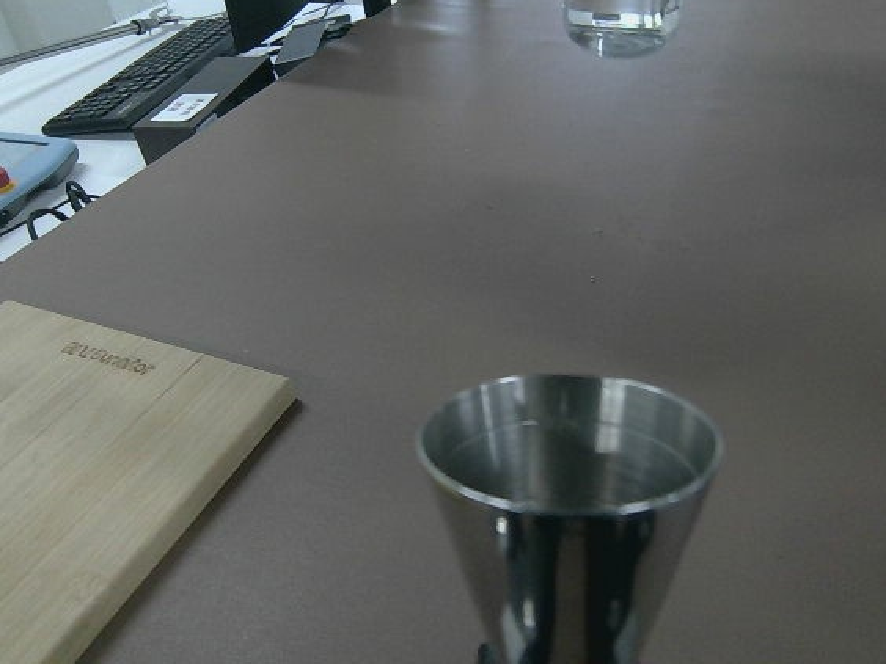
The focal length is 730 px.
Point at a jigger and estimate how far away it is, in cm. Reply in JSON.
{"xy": [571, 479], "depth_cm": 15.3}
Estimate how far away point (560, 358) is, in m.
0.447
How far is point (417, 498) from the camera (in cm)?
37.2
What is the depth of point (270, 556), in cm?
35.0
